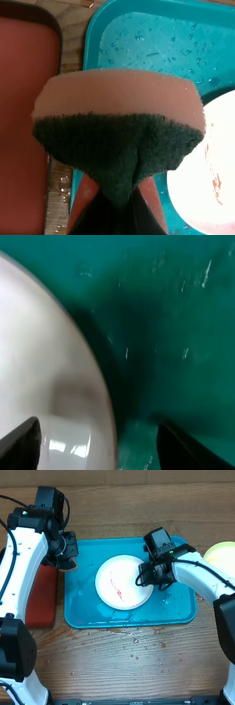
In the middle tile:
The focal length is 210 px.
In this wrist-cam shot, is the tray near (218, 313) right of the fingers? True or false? true
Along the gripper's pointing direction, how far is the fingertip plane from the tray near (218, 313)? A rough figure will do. 2cm
